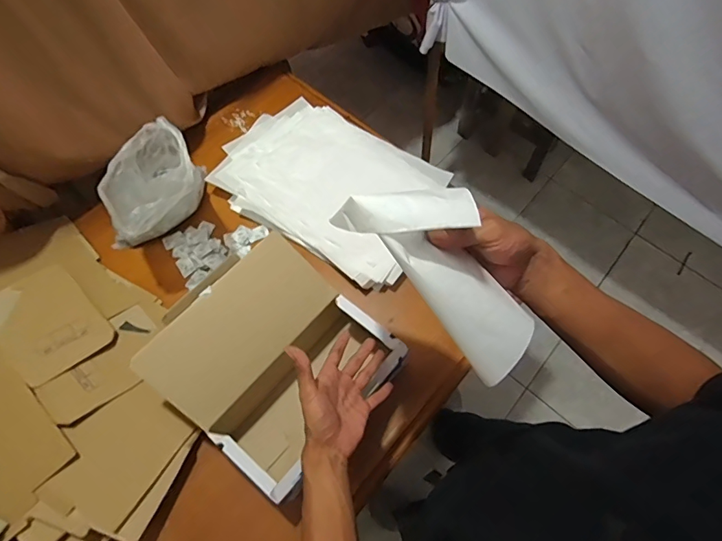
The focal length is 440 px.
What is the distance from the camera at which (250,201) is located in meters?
0.883

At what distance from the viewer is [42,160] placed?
2.623 feet

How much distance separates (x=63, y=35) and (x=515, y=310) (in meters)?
0.727

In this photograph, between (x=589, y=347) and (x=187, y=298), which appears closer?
(x=589, y=347)

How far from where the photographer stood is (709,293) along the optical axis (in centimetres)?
151.6

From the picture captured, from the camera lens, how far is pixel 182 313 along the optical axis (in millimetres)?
639

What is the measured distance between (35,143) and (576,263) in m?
1.610

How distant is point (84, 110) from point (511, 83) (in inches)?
34.94

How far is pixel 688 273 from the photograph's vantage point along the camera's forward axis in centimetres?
153.6

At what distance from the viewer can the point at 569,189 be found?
176.6cm

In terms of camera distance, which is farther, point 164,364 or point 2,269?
point 2,269

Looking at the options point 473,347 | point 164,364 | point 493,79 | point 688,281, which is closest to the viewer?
point 473,347

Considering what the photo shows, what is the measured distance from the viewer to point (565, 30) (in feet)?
2.915

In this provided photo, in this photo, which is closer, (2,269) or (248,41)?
(2,269)

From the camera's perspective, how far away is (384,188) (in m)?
0.907

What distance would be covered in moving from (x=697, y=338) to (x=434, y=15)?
137.8 centimetres

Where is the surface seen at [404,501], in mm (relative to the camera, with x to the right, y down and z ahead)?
(137, 712, 1360)

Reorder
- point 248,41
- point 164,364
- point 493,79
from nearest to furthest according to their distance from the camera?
point 164,364 → point 248,41 → point 493,79

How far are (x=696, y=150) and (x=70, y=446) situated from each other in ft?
3.975

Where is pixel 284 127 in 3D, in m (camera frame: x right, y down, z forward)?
(-0.161, -0.307, 0.966)

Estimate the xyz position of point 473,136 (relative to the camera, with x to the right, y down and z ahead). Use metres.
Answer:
(0.476, -0.561, 1.833)

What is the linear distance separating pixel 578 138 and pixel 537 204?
865mm

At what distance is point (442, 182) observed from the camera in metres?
0.907
